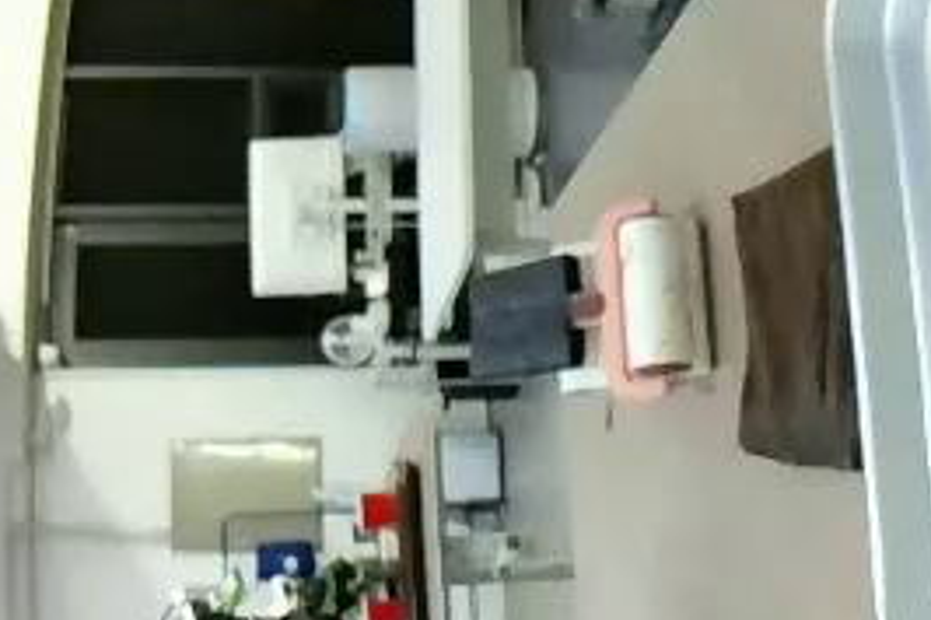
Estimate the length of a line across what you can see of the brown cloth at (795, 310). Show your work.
Actual span: about 16.5 cm
Opposite edges: (791, 170), (800, 464)
Span in the image = sqrt((800 - 791)^2 + (464 - 170)^2) = 294 px
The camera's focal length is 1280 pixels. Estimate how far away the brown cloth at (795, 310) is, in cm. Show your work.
Depth = focal length * actual span / span in the image = 1280 * 16.5 / 294 = 71.8 cm
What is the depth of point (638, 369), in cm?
86.8
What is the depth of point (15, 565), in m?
5.35
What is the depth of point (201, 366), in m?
6.28
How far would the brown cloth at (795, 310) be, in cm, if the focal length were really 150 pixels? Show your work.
Depth = focal length * actual span / span in the image = 150 * 16.5 / 294 = 8.4 cm
